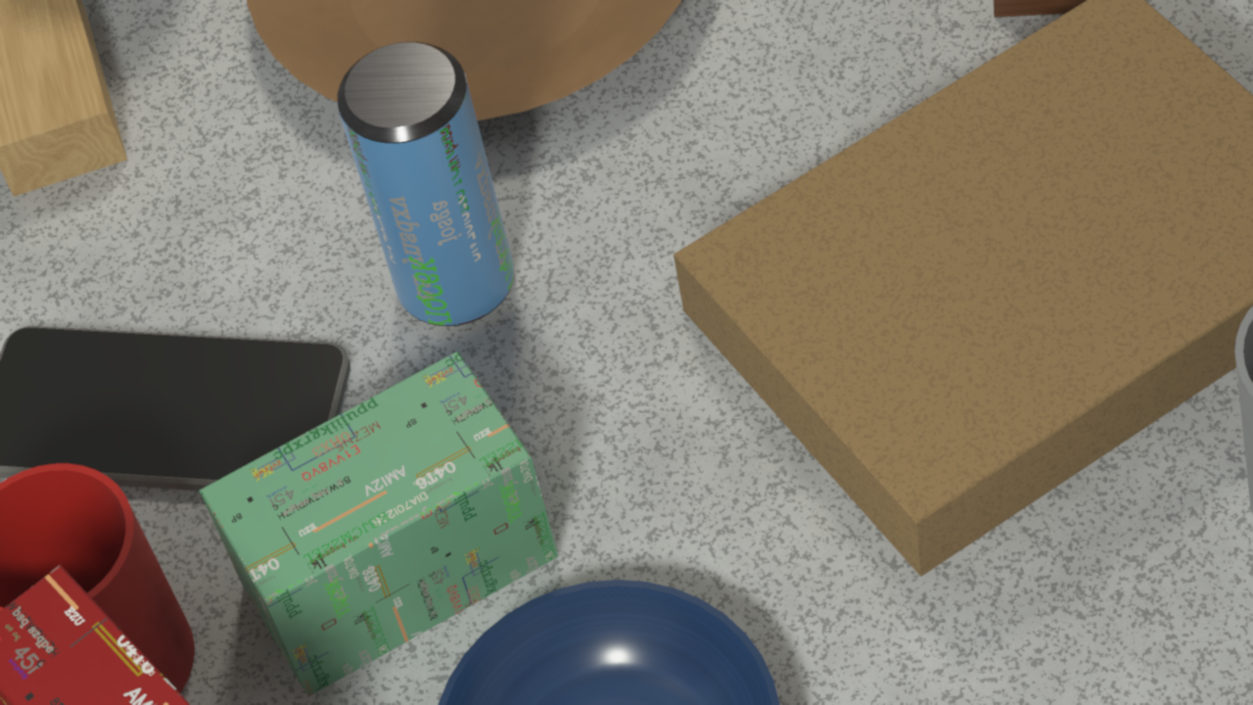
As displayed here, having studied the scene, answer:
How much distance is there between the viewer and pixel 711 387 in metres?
1.193

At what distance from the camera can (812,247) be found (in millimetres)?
1176

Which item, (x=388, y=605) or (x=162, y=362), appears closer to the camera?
(x=388, y=605)

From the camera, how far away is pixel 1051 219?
3.836 feet

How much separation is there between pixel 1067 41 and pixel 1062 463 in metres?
0.203

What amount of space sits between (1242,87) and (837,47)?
0.193 m

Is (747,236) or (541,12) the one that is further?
(541,12)

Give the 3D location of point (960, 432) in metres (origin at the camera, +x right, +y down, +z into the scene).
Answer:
(0.132, 0.032, 1.114)

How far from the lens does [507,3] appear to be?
1.329 m

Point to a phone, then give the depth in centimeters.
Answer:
(160, 401), 121.3 centimeters

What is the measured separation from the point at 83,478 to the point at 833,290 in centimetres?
31.3

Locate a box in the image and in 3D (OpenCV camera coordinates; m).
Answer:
[383,522], at (-0.093, 0.065, 1.082)

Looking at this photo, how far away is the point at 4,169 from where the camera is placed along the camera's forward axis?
128.6 centimetres

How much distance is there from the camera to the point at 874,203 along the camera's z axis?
1.186m

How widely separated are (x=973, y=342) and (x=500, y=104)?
10.27 inches

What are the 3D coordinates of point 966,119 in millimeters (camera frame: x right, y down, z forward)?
(146, -100, 1205)

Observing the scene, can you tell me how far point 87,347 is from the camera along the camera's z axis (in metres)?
1.235

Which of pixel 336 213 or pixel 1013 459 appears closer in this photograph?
pixel 1013 459

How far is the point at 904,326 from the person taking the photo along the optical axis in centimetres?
114.7
